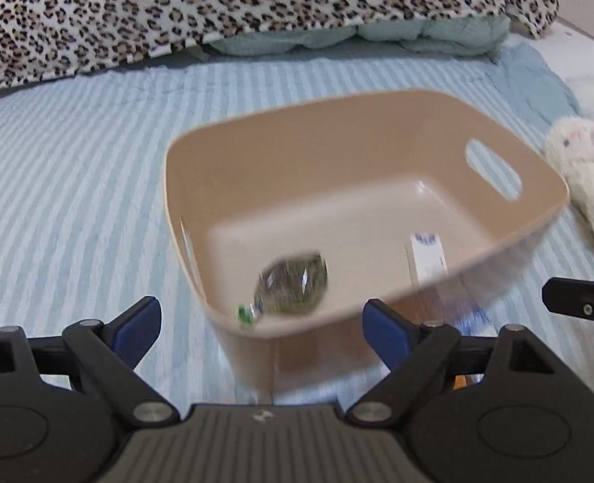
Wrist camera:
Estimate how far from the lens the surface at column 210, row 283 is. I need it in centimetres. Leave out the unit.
30.5
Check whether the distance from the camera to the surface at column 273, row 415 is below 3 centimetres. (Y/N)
N
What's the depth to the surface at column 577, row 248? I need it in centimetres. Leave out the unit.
34.3
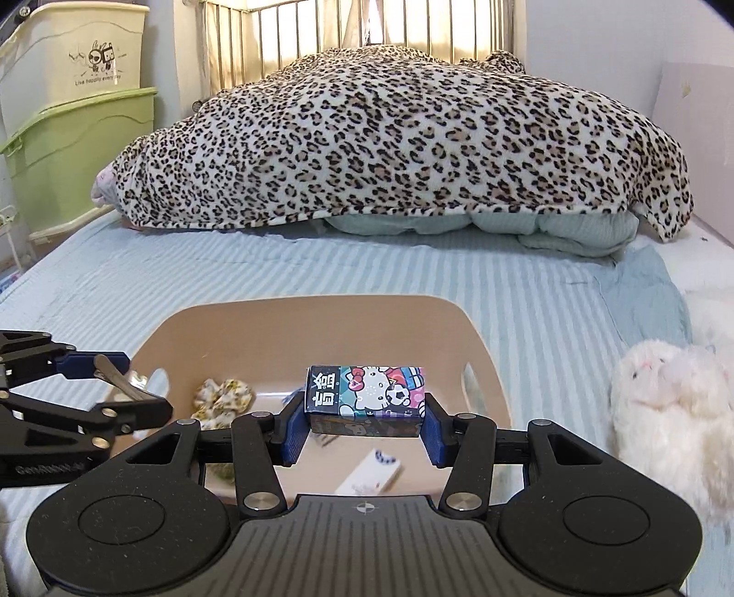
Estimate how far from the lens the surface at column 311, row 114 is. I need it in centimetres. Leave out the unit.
56.0
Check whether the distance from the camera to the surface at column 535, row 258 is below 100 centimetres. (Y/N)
Y
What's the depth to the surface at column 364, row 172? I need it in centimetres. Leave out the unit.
57.9
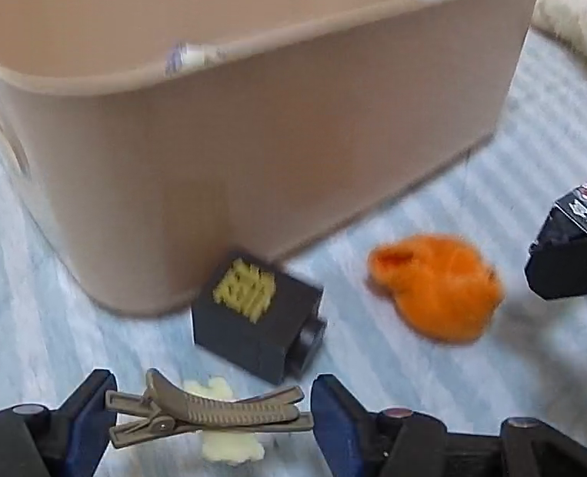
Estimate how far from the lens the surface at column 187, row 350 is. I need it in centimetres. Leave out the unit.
21.8
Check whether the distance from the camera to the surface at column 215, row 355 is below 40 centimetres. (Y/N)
Y
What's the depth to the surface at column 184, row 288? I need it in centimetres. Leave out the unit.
21.8
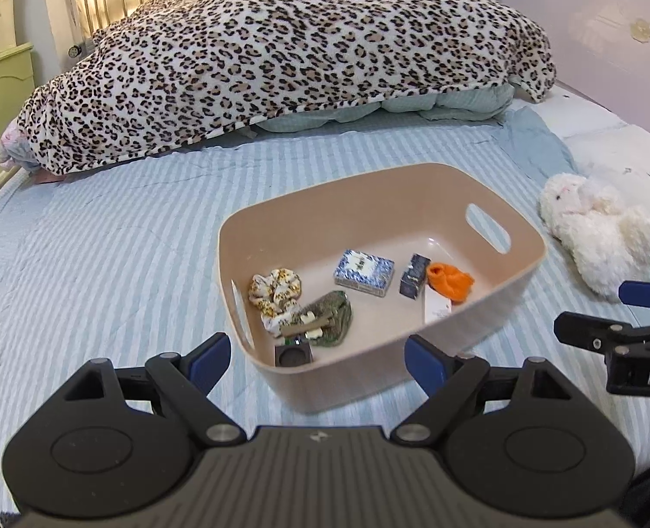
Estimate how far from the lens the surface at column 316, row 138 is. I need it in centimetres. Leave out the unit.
66.2
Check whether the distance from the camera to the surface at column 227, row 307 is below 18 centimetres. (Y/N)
N
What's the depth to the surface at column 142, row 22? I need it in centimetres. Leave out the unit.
53.9
